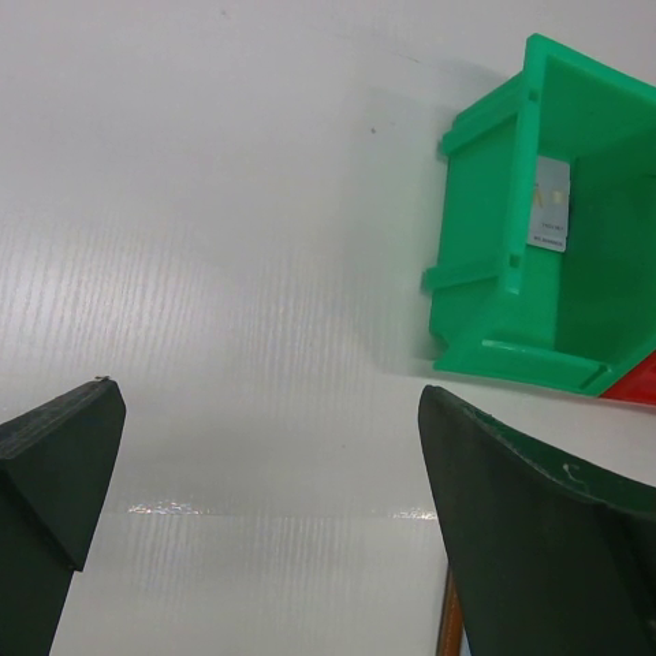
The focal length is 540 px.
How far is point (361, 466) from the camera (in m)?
0.316
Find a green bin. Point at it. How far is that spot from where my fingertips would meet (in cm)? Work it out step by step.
Where the fingertips would meet: pixel (268, 391), depth ≈ 15.0 cm
Green bin: pixel (526, 313), depth ≈ 35.4 cm
Forward = object depth - fingertip depth = 35.4 - 15.0 = 20.4 cm
Right of the fingertips ≈ 16.6 cm
Down from the fingertips ≈ -2.9 cm
Straight-line distance = √(forward² + right² + down²) = √(20.4² + 16.6² + (-2.9)²) = 26.5 cm
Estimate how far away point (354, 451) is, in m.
0.315
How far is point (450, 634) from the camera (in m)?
0.325
